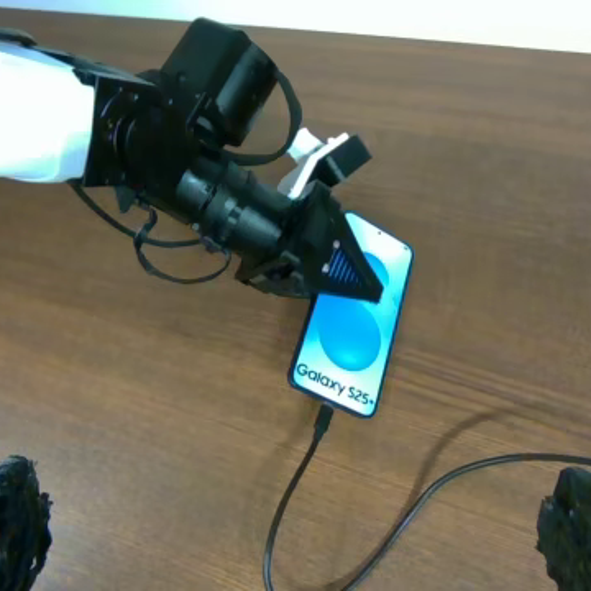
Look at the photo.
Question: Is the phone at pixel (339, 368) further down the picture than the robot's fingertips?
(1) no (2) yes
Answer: (1) no

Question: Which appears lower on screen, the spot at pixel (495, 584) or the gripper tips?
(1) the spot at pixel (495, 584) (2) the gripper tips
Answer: (1) the spot at pixel (495, 584)

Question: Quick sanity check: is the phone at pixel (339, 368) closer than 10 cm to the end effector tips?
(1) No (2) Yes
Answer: (1) No

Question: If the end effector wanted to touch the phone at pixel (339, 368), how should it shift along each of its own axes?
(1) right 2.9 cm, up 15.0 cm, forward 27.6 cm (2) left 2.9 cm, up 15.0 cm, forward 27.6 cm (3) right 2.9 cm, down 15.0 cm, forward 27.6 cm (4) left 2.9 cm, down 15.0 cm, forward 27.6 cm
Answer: (3) right 2.9 cm, down 15.0 cm, forward 27.6 cm

